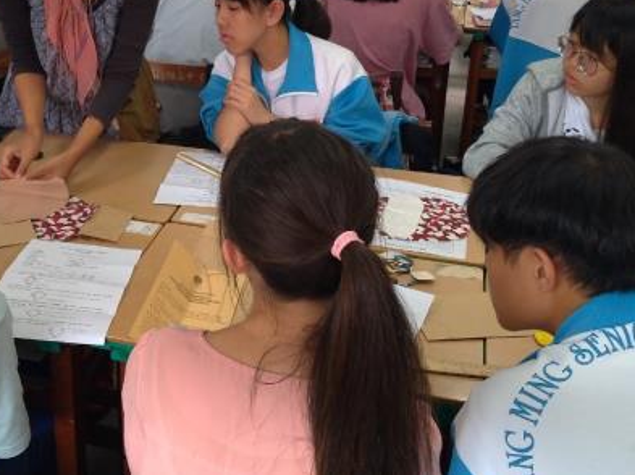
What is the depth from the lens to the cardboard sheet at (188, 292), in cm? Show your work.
Edges: (183, 245), (134, 341)
True span across the line of sight ~ 18.5 cm
Span in pixels = sqrt((183 - 134)**2 + (341 - 245)**2) = 108 px
Focal length ~ 810 px
Distance = focal length * true span / span in pixels = 810 * 18.5 / 108 = 138.8 cm
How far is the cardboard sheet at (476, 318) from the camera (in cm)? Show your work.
Edges: (425, 337), (530, 332)
True span across the line of sight ~ 17.5 cm
Span in pixels = sqrt((530 - 425)**2 + (337 - 332)**2) = 105 px
Distance = focal length * true span / span in pixels = 810 * 17.5 / 105 = 135.0 cm
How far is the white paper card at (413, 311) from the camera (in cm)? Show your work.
Edges: (414, 289), (414, 334)
True span across the line of sight ~ 7.7 cm
Span in pixels = 334 - 289 = 45 px
Distance = focal length * true span / span in pixels = 810 * 7.7 / 45 = 138.6 cm
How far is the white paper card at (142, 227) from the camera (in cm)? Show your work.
Edges: (126, 225), (158, 231)
True span across the line of sight ~ 6.5 cm
Span in pixels = sqrt((158 - 126)**2 + (231 - 225)**2) = 33 px
Distance = focal length * true span / span in pixels = 810 * 6.5 / 33 = 159.5 cm
